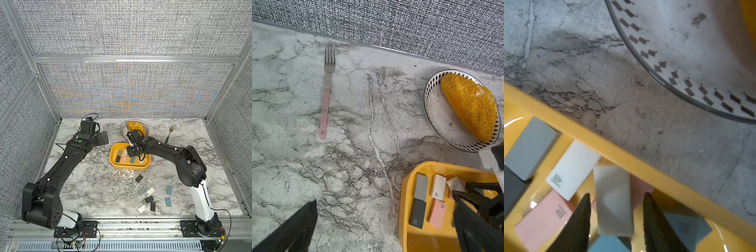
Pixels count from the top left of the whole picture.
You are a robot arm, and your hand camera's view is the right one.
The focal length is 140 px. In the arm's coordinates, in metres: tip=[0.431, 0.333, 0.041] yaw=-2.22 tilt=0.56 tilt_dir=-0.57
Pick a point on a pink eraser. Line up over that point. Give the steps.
Pink eraser: pixel (639, 189)
Going straight down, the gripper lands at: (618, 202)
Gap right in the picture ≈ 0.015 m
Gap up in the picture ≈ 0.005 m
Picture right, in the arm's axes = (cos(yaw), sin(yaw)) = (cos(-2.22), sin(-2.22)) = (-0.605, -0.797)
Picture up, in the arm's axes = (-sin(yaw), cos(yaw)) = (0.797, -0.605)
Move = gap right × picture right + gap up × picture up = 0.015 × (-0.605, -0.797) + 0.005 × (0.797, -0.605) = (-0.005, -0.015) m
Target = tip + move = (0.431, 0.333) + (-0.005, -0.015) = (0.426, 0.318) m
Distance to move = √((-0.005)² + (-0.015)²) = 0.016 m
Already lined up (within 0.02 m)? 0.016 < 0.02, so yes
